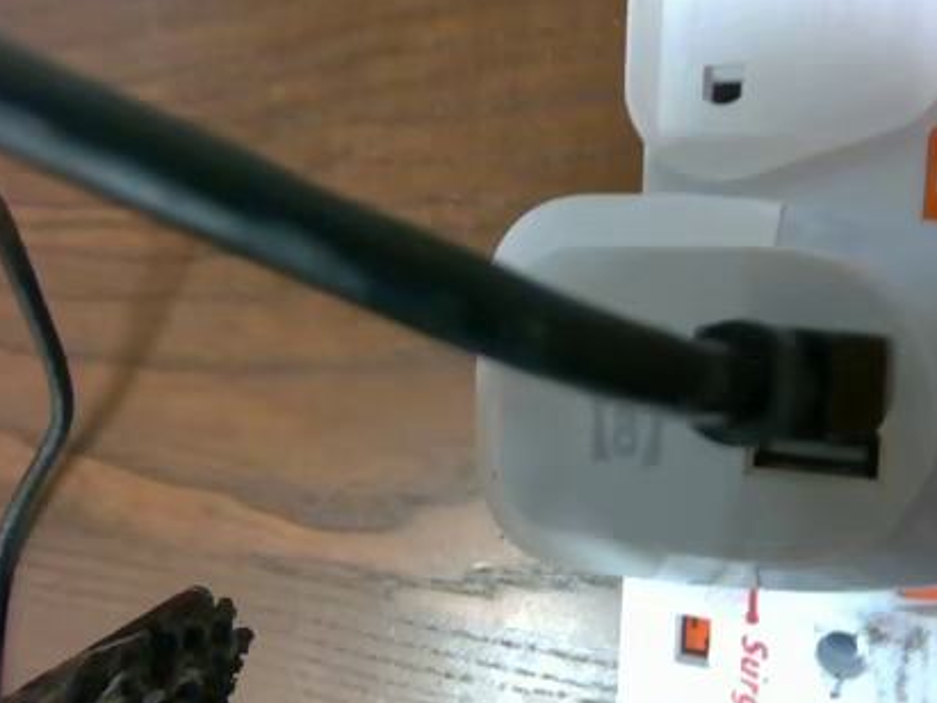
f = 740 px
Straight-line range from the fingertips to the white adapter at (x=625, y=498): 0.8 inches.
